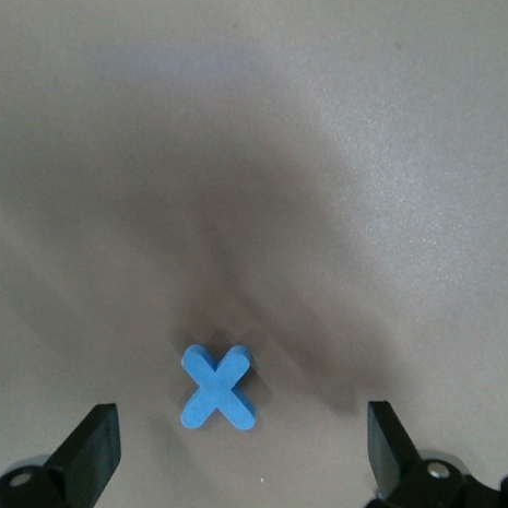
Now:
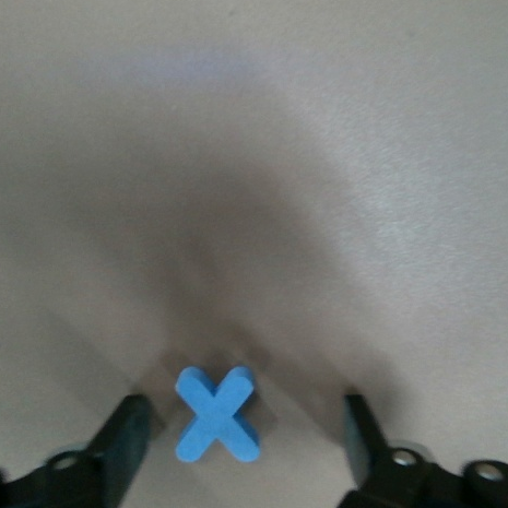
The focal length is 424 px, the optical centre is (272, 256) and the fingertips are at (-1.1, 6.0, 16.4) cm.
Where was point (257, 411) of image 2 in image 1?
[254, 385]
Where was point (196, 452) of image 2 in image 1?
[198, 420]
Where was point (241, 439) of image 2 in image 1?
[239, 410]
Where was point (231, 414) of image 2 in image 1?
[230, 387]
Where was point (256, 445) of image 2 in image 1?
[252, 415]
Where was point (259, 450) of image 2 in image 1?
[255, 420]
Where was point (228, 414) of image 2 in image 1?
[228, 387]
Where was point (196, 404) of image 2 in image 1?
[198, 378]
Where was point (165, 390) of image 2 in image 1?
[172, 364]
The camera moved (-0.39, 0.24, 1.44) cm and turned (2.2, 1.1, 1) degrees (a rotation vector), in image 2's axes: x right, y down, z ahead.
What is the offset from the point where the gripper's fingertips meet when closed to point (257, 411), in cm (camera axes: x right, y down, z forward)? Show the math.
Match in image 1: (254, 385)
Lens distortion: small
Corrected for the turn = (254, 385) rotated by (-2.2, -1.1, -1) degrees = (248, 404)
Parallax in x = 248 - 257 = -9 px, too small to triangulate
Depth: about 15.1 cm
Right of the camera = (x - centre x) * depth / focal length = (257 - 272) * 15.1 / 424 = -0.5 cm
Down from the camera = (y - centre y) * depth / focal length = (411 - 256) * 15.1 / 424 = 5.5 cm
From the fingertips = (right, down, depth) - fingertips = (-0.5, 5.5, 15.1) - (-1.1, 6.0, 16.4) = (0.6, -0.5, -1.3) cm
If I closed now, would that point be between the fingertips? yes
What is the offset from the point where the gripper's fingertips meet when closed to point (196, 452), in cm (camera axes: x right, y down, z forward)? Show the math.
Match in image 1: (198, 420)
Lens distortion: small
Corrected for the turn = (198, 420) rotated by (-2.2, -1.1, -1) degrees = (191, 441)
Parallax in y = 441 - 452 = -11 px
Pixels from centre = 441 - 256 = 185 px
Depth = (focal length * move down - pixels from centre * move ahead) / parallax = (424 * 0.24 - 185 * 1.44) / (-11) = (101.76 - 266.4) / (-11) = -164.64 / (-11) = 15.0 cm
Right of the camera = (x - centre x) * depth / focal length = (196 - 272) * 15.0 / 424 = -2.7 cm
Down from the camera = (y - centre y) * depth / focal length = (452 - 256) * 15.0 / 424 = 6.9 cm
From the fingertips = (right, down, depth) - fingertips = (-2.7, 6.9, 15.0) - (-1.1, 6.0, 16.4) = (-1.6, 0.9, -1.4) cm
If I closed now, would that point be between the fingertips? yes
